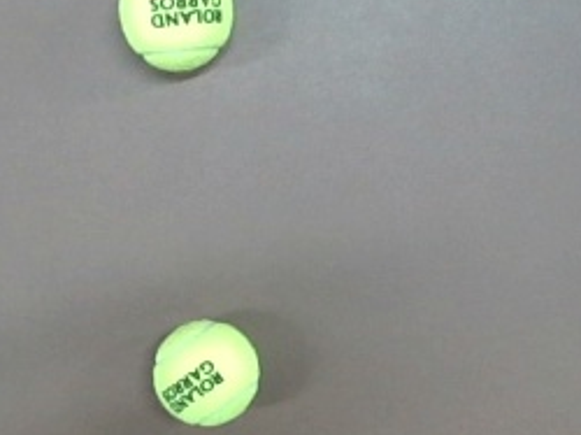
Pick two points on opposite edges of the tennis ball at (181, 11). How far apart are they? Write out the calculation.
True size ≈ 6.5 cm
Endpoints: (119, 11), (231, 11)
Apparent size = 231 - 119 = 112 px
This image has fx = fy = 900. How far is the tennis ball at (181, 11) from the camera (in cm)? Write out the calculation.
Distance = focal length * true size / apparent size = 900 * 6.5 / 112 = 52.2 cm
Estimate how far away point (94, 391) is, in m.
0.618
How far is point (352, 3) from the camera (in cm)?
56.9
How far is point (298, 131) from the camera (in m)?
0.585
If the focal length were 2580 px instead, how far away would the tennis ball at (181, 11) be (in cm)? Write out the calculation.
Distance = focal length * true size / apparent size = 2580 * 6.5 / 112 = 149.7 cm
